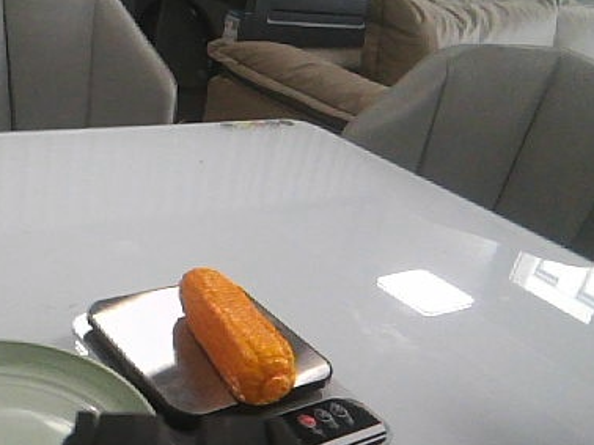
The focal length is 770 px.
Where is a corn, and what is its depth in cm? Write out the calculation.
Position in the image: (250, 354)
Edges: (207, 353), (263, 315)
Size in pixels = √((263 - 207)² + (353 - 315)²) = 68 px
Real size ≈ 4.5 cm
Distance from the camera = focal length × real size / size in pixels = 770 × 4.5 / 68 = 51.0 cm
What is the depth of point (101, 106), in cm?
126.8
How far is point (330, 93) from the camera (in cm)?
177.9
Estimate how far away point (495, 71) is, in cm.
112.1
